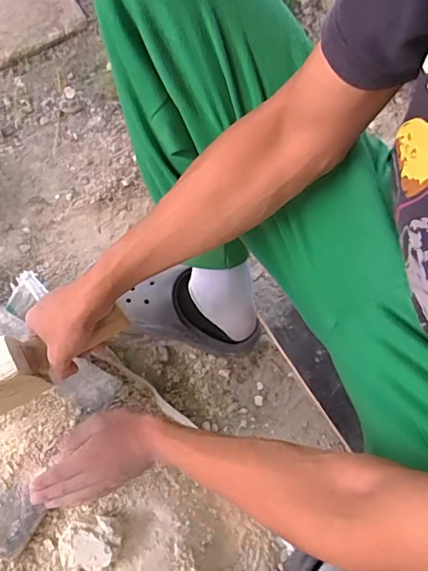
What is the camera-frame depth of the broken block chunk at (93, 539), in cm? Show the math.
Opposite edges: (57, 542), (121, 542)
Actual size across the view ≈ 7.5 cm
Size in the image = 121 − 57 = 64 px
Focal length ≈ 460 px
Depth = focal length × actual size / size in the image = 460 × 7.5 / 64 = 53.9 cm
